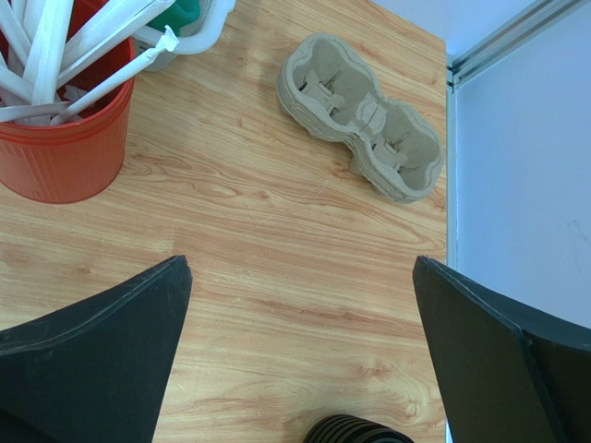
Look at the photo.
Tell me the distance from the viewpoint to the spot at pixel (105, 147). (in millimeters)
Approx. 274mm.
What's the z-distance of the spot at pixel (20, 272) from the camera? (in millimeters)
Approx. 319mm.
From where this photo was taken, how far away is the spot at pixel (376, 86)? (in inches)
Approx. 17.5in.
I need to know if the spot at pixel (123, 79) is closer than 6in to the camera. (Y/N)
N.
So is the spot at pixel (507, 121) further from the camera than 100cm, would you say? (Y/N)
N.
